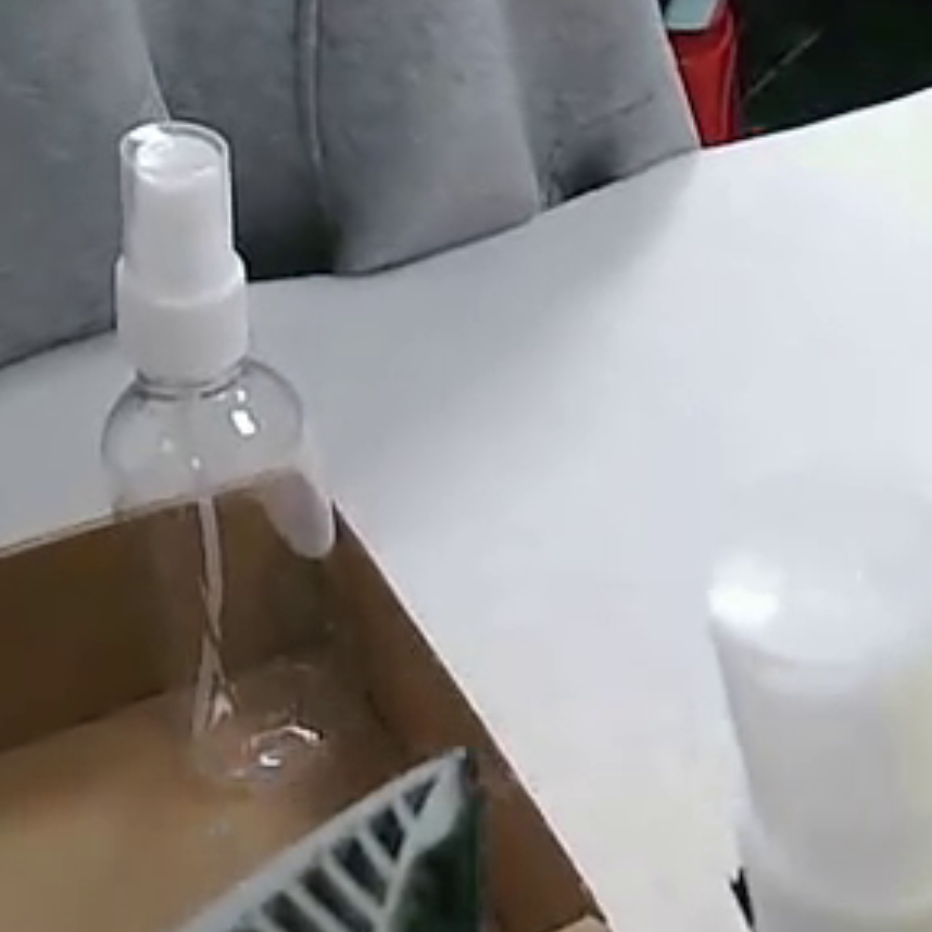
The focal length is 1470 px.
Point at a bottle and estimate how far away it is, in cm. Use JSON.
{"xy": [210, 422], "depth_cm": 28.5}
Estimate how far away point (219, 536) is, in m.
0.30
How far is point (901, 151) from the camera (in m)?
0.54
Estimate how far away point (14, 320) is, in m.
0.46
